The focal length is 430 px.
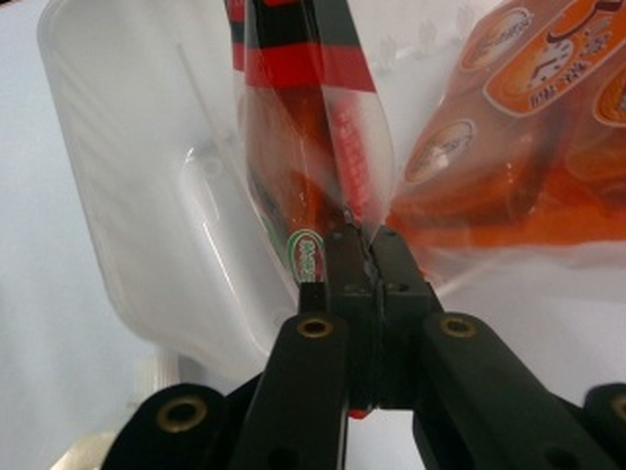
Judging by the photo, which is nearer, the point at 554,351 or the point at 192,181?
the point at 554,351

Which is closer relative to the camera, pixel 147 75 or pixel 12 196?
pixel 147 75

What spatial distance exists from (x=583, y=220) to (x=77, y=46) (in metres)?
0.172

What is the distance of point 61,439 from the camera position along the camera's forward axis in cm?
17.3

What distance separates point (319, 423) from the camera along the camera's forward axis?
53mm

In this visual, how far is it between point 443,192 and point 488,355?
0.325 ft

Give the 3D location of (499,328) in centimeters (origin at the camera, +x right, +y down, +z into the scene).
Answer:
(7.8, 3.9, 17.6)

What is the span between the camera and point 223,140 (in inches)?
8.79

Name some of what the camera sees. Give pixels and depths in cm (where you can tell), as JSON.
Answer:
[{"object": "clear plastic container", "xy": [134, 196]}, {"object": "orange snack bag", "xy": [593, 108], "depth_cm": 11.4}]

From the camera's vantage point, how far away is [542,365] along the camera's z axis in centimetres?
16.9

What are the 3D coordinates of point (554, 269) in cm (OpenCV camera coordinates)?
(10.7, 1.5, 18.5)

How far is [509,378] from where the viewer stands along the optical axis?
0.196 feet

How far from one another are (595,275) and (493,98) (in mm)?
91

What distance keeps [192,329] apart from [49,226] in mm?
95

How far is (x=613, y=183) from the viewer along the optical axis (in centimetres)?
10.5

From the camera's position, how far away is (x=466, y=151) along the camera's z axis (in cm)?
15.3

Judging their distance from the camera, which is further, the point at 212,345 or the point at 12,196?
the point at 12,196

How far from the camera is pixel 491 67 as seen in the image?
0.177m
